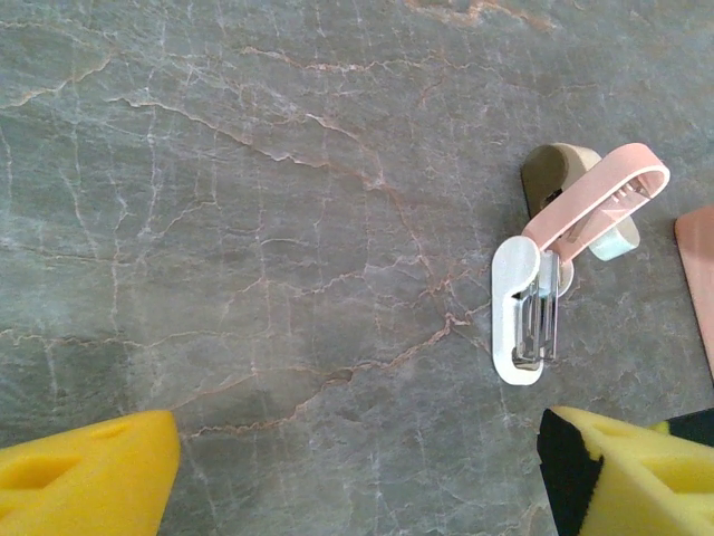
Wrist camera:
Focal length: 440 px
How far is the stapler at (523, 318) from me, looking through this camera?
Answer: ~7.9 inches
What direction, left or right, puts the gripper in line with the stapler at (523, 318)?
Answer: right
